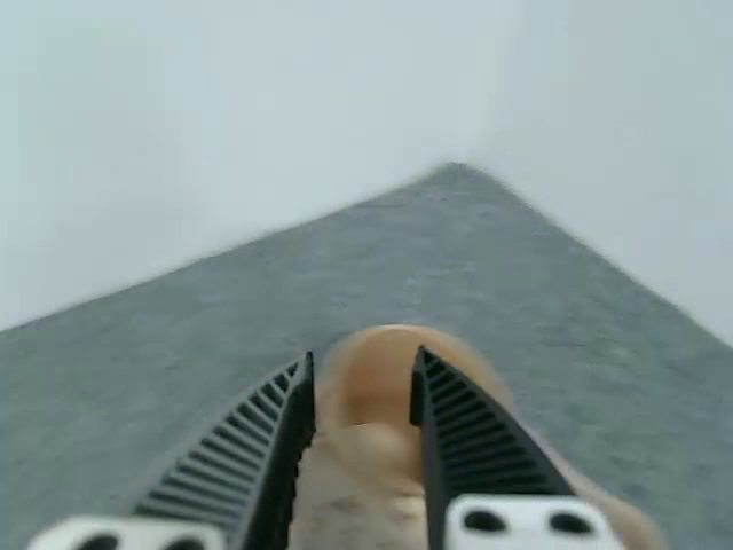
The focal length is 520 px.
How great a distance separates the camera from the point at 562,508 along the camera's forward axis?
0.239ft

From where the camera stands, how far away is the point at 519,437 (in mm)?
90

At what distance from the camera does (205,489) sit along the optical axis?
3.17 inches

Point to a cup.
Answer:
(372, 408)

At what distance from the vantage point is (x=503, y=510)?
72mm

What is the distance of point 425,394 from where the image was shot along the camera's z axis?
4.26 inches

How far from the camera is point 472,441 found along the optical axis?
9.0cm
